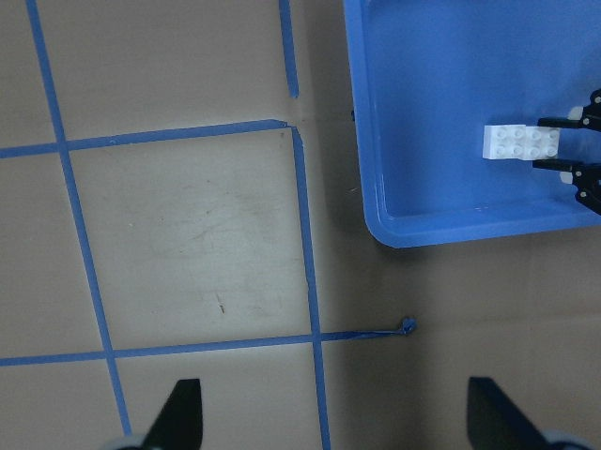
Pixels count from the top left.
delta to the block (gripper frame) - Right: 19.5 centimetres, up: 10.8 centimetres, forward: 27.1 centimetres
